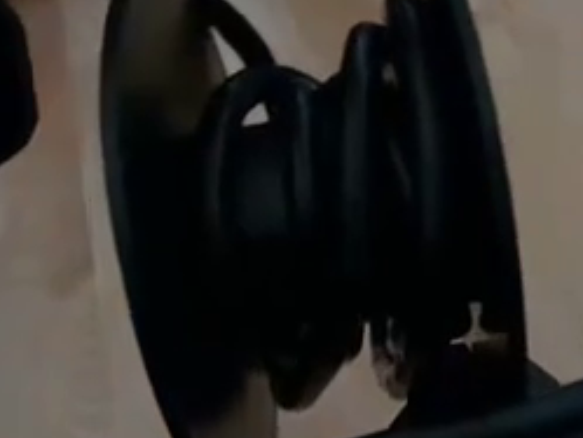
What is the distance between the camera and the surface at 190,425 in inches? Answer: About 3.9 inches from the camera.
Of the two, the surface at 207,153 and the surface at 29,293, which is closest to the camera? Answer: The surface at 207,153 is closest.
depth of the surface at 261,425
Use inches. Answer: It's roughly 4.6 inches from the lens.
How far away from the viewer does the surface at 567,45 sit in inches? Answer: 13.1 inches.
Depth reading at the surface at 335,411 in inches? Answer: Looks like 10.6 inches.
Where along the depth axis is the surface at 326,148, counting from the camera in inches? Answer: I'd estimate 4.1 inches.
